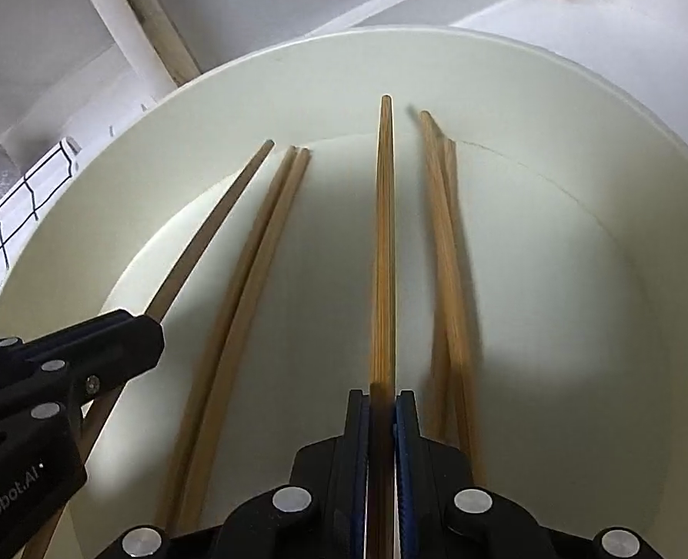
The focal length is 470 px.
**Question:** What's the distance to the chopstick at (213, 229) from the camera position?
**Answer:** 22.3 cm.

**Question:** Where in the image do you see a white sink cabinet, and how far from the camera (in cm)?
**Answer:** I don't see the white sink cabinet anywhere in the frame.

